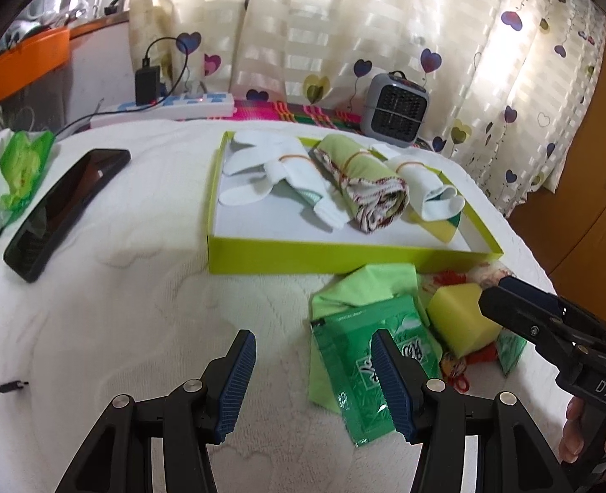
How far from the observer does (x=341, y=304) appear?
0.160 meters

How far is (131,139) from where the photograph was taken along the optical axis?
10.22 inches

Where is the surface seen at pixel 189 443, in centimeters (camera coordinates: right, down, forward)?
(-2.9, 4.8, 4.6)

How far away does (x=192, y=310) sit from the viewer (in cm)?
14.2

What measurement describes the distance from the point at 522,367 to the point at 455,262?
0.431 feet

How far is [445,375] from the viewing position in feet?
0.454

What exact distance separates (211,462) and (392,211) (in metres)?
0.213

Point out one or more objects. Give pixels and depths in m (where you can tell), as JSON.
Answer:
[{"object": "green packet", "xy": [367, 369]}, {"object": "power strip", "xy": [175, 107], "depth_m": 0.330}, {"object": "green cloth", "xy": [367, 285], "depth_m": 0.166}, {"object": "small grey heater", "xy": [397, 109], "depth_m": 0.393}, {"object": "loose yellow sponge", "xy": [460, 319], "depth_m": 0.140}, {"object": "green tissue pack", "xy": [16, 172]}]

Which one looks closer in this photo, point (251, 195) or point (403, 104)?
point (251, 195)

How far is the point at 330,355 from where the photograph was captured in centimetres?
13.6

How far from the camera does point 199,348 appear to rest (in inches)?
5.01

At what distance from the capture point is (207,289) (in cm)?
15.4

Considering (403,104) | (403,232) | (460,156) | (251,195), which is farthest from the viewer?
(460,156)

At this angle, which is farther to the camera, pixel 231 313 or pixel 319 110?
pixel 319 110

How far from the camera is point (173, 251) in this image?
0.166m

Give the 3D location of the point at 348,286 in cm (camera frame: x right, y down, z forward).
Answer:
(3.0, 2.6, 16.5)

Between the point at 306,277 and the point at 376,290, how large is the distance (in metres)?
0.049

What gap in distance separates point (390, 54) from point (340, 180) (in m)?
0.424
